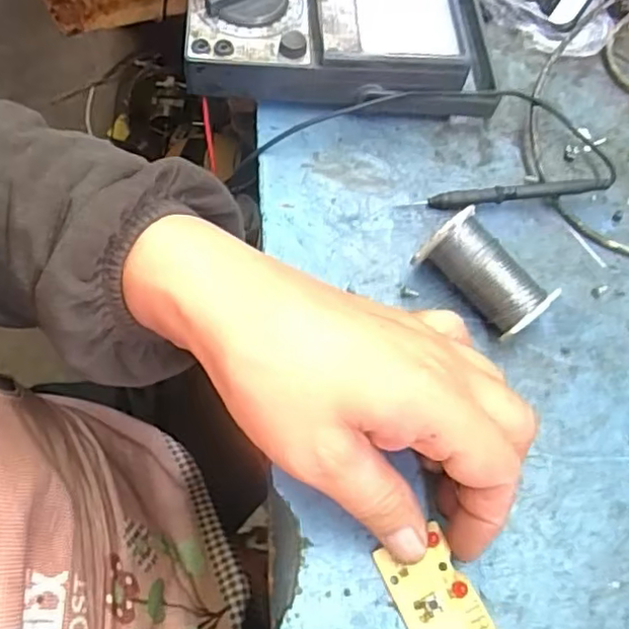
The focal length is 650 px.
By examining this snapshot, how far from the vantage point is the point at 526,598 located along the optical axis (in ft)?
0.915

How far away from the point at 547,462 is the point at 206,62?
10.87 inches

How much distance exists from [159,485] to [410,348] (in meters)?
0.233

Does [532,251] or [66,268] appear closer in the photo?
[66,268]

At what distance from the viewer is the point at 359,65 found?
366 millimetres

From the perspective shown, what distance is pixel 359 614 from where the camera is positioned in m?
0.267

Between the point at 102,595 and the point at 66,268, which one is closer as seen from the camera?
the point at 66,268

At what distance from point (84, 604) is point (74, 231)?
0.158 m

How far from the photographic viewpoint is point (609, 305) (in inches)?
13.83

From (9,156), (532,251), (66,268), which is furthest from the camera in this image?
(532,251)

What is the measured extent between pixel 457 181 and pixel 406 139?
43 millimetres

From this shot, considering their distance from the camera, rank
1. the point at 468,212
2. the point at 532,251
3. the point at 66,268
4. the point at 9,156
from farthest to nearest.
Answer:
the point at 532,251
the point at 468,212
the point at 9,156
the point at 66,268

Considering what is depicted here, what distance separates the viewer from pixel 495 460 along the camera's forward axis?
0.245 meters

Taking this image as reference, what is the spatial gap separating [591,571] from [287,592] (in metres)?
0.130

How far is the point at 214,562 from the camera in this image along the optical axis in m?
0.385

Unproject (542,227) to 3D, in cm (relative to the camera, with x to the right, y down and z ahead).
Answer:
(12.9, -5.0, 37.3)

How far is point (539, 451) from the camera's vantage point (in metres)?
0.310

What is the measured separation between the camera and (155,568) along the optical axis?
1.107 feet

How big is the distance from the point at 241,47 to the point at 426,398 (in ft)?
0.796

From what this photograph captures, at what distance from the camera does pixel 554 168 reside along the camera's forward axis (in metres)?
0.399

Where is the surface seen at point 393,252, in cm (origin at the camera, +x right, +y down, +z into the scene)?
(4.3, -3.4, 35.6)

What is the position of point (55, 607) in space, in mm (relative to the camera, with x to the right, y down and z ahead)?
(-104, 117, 262)

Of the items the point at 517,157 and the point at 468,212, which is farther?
the point at 517,157
